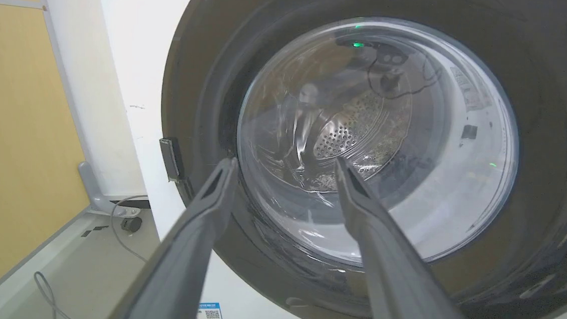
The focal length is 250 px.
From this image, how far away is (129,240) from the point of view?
34.70 inches

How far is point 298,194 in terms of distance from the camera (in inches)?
16.58

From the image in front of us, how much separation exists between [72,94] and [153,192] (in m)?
0.760

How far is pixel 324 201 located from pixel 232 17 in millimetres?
309

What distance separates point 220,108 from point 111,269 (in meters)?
0.760

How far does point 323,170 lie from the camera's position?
0.413 metres

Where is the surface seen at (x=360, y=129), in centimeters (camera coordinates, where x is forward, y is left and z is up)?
(38.8, -12.2, 4.7)

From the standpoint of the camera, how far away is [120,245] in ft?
2.829

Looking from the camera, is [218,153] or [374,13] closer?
[374,13]

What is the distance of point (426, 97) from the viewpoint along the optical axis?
35.2 cm

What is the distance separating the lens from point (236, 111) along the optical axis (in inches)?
13.16

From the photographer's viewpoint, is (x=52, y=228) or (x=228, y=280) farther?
(x=52, y=228)

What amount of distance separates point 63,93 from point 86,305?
0.676m

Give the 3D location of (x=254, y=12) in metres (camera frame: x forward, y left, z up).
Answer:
(0.256, 0.032, 0.158)

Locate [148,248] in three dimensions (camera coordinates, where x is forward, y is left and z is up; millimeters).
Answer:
(839, 458, -299)

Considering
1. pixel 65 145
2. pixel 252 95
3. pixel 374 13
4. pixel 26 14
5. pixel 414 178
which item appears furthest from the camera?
pixel 65 145

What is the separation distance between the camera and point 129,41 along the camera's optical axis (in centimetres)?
30.0

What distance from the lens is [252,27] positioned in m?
0.268

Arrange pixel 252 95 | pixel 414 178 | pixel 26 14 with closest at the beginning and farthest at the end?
pixel 252 95
pixel 414 178
pixel 26 14

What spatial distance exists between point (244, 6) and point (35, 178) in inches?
35.52

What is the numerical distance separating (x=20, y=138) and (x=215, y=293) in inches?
29.24

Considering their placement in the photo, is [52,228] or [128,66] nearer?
[128,66]

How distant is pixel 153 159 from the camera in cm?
36.1
